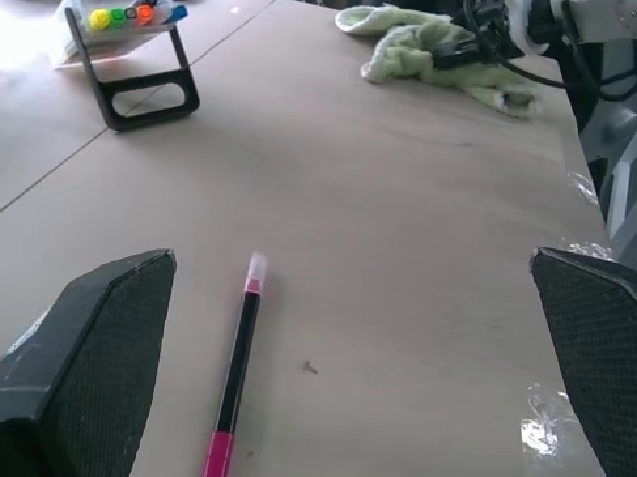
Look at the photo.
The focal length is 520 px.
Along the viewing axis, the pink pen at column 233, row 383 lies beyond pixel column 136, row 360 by 6 in.
